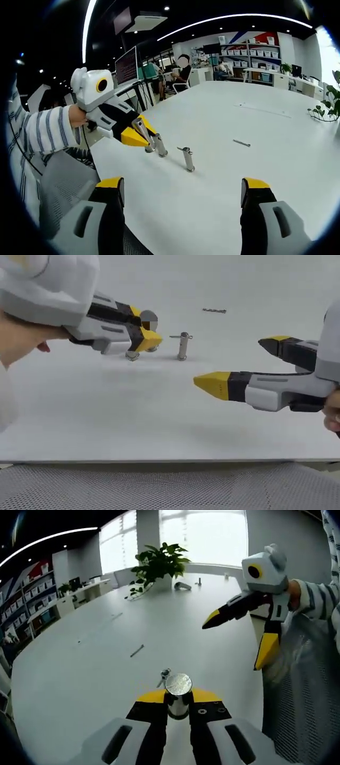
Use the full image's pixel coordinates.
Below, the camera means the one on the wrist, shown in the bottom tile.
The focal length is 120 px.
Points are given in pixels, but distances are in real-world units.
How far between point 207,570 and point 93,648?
2.34 meters

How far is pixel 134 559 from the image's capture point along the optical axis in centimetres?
268.6

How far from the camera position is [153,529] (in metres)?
1.93

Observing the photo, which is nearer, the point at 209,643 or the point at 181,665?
the point at 181,665

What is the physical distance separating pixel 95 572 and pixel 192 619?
4782mm

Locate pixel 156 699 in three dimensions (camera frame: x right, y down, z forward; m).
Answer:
(-0.011, 0.050, 0.091)

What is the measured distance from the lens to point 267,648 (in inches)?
4.96

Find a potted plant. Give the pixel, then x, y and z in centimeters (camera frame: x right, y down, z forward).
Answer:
(156, 562), at (-9.4, -49.7, 71.7)

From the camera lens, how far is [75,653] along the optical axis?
33.0cm

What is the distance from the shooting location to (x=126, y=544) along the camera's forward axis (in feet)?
8.16

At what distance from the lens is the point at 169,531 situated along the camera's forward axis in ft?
6.17

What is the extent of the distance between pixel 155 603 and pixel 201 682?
0.50 m

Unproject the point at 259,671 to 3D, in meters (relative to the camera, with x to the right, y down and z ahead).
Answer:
(0.208, 0.081, 0.228)

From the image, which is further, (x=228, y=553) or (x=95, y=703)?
(x=228, y=553)

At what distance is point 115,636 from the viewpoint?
0.39 metres

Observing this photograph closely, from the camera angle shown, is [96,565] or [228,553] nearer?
[228,553]

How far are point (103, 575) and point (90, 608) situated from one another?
368.6 centimetres

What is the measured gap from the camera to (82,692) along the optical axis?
0.695 ft
